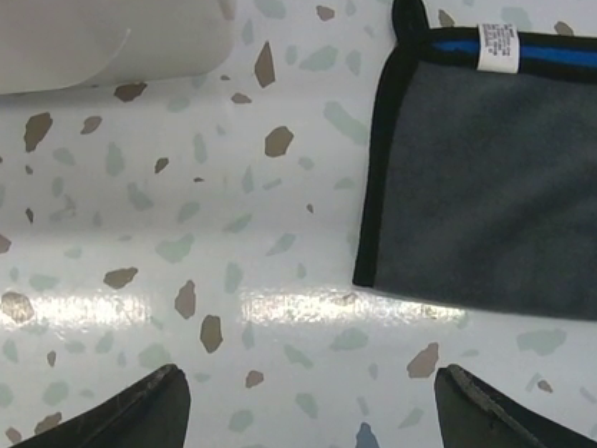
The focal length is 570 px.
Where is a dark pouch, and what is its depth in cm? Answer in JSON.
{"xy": [581, 186], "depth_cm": 29.6}
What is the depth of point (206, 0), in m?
0.267
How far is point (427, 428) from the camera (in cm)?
29.9
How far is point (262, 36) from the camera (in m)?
0.319
